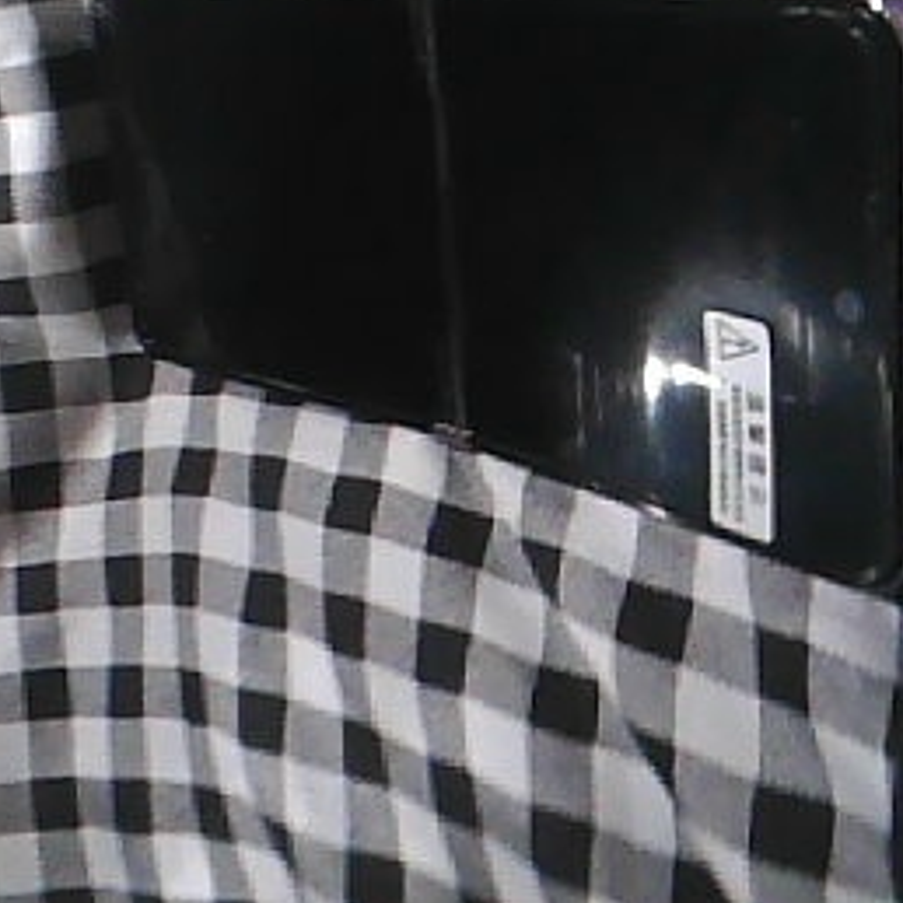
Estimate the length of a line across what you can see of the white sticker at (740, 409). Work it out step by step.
Physical span: about 3.0 cm
Endpoints: (737, 315), (744, 536)
Apparent span = sqrt((744 - 737)^2 + (536 - 315)^2) = 221 px
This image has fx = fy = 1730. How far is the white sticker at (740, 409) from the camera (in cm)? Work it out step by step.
Depth = focal length * physical span / apparent span = 1730 * 3.0 / 221 = 23.5 cm
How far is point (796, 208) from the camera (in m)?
0.21
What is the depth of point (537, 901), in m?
0.25
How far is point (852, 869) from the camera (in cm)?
22.7
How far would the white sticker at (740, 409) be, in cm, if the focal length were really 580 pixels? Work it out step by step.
Depth = focal length * physical span / apparent span = 580 * 3.0 / 221 = 7.9 cm
